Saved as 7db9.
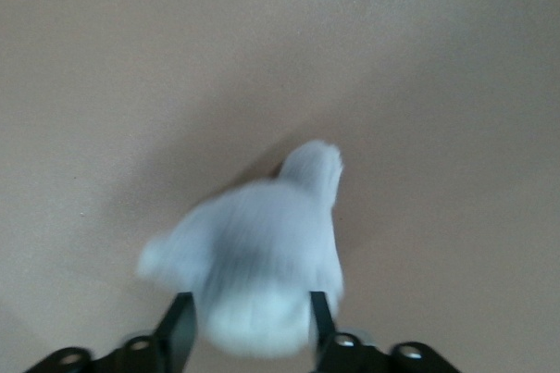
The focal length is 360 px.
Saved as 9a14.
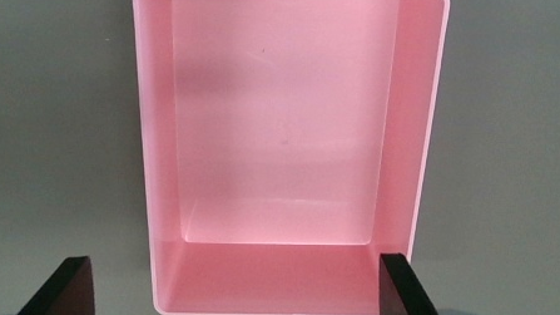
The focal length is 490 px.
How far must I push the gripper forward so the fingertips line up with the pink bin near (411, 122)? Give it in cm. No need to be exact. 27 cm
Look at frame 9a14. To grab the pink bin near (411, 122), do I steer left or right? Right
